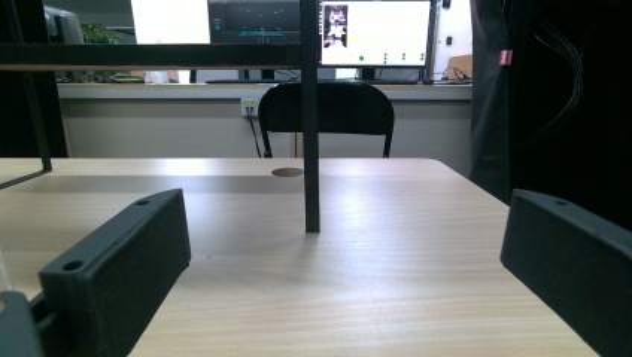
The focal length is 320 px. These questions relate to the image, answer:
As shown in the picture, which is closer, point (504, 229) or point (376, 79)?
point (504, 229)

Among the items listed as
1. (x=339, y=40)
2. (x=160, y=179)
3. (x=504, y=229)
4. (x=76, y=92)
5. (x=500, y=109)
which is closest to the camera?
(x=504, y=229)

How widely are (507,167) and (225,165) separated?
1124 mm

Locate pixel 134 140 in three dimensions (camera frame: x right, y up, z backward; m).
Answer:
(-0.857, 0.185, -1.537)

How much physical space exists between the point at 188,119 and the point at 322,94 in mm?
829

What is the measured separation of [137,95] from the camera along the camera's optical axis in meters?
1.477

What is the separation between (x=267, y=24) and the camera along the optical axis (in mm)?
1727

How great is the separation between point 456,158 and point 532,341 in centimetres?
150.8

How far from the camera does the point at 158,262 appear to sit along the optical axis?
0.077 m

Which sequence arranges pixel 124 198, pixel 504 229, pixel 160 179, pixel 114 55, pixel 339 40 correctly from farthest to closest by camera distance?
1. pixel 339 40
2. pixel 160 179
3. pixel 124 198
4. pixel 504 229
5. pixel 114 55

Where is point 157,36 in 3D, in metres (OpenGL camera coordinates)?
(-2.007, 1.828, -4.104)

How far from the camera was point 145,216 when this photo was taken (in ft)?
0.242

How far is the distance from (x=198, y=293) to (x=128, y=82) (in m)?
1.740

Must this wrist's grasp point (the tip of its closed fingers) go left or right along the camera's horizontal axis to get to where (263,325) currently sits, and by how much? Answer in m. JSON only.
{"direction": "left", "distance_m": 0.037}

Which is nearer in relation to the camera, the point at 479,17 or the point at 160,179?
the point at 160,179

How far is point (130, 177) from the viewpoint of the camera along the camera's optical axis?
43.8cm

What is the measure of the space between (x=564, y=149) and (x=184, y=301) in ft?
4.501

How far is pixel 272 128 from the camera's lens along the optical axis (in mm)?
1026

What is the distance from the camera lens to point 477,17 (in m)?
1.228

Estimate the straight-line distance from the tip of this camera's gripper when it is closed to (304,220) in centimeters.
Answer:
20.0

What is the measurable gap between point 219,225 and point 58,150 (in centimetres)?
129.5

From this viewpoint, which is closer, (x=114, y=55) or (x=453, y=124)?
(x=114, y=55)

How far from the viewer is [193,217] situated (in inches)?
12.30

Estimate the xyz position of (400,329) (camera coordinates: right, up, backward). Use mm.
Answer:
(47, -82, -176)

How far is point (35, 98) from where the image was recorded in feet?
1.432

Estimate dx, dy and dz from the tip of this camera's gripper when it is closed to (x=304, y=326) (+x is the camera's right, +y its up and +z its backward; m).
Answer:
(-0.014, -0.073, -0.064)

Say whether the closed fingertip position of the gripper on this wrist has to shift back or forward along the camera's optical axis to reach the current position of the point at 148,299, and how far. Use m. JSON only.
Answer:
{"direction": "back", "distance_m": 0.040}
